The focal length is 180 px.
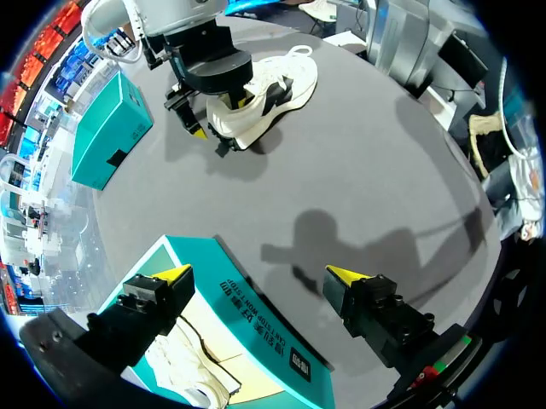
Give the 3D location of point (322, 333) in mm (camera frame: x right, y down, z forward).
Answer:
(100, 236, 255)

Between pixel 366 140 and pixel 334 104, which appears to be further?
pixel 334 104

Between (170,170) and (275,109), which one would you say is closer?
(275,109)

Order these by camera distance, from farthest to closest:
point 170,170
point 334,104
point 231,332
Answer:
point 170,170 → point 334,104 → point 231,332

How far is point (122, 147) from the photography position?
0.386 m

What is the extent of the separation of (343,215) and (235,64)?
0.901ft

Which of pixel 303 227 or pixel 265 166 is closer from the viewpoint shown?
pixel 303 227

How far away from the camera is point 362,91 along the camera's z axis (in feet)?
1.087

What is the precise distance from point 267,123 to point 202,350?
18.85 inches

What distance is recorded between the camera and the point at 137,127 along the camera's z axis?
1.258ft

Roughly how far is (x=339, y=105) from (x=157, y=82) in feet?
2.165

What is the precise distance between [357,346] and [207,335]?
0.977 ft

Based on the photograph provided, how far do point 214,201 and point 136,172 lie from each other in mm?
276

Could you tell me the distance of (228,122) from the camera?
10.97 inches

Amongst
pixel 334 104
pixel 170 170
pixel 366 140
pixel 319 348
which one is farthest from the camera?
pixel 170 170

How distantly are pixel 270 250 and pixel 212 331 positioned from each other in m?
0.207

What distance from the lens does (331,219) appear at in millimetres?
295

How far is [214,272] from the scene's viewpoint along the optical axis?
0.229 metres

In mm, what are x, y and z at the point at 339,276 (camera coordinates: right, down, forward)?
(41, 41, 92)

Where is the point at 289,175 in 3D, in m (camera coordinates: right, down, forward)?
(0.039, -0.053, 0.322)

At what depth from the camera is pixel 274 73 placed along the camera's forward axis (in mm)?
274

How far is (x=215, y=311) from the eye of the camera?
0.165 m

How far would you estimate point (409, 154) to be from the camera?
28.7 centimetres
